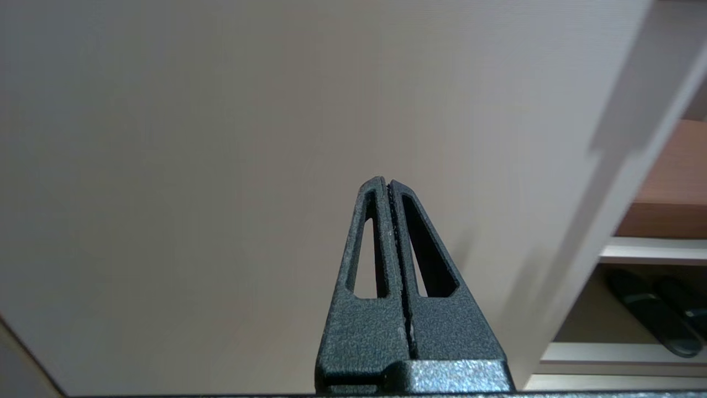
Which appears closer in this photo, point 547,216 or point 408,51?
point 408,51

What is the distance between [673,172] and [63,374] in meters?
1.264

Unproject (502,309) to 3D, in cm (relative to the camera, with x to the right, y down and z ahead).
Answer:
(24.4, 18.1, 58.7)

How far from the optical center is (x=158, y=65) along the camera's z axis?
36.9 centimetres

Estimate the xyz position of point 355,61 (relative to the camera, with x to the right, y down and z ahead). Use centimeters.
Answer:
(0.2, -14.1, 37.2)

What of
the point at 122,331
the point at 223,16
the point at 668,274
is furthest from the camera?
the point at 668,274

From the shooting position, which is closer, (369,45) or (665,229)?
(369,45)

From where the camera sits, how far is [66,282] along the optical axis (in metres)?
0.532

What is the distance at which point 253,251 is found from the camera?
1.662ft

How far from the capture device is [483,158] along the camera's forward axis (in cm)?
43.5

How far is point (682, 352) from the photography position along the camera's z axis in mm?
850

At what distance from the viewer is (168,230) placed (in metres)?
0.483

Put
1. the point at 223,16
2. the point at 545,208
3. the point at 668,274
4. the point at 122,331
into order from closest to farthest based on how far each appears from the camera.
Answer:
the point at 223,16, the point at 545,208, the point at 122,331, the point at 668,274

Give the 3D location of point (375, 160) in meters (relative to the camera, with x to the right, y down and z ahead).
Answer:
(0.026, -0.047, 0.434)

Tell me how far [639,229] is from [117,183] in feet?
2.855

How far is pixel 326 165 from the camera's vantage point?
1.429ft

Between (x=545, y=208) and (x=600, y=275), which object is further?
(x=600, y=275)

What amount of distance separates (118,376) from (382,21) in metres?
0.762

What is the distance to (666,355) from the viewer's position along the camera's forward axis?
857mm

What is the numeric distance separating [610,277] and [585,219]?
0.714 m

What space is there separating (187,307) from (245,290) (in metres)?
0.104

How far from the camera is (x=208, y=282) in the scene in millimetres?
539

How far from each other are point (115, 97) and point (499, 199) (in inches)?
18.37
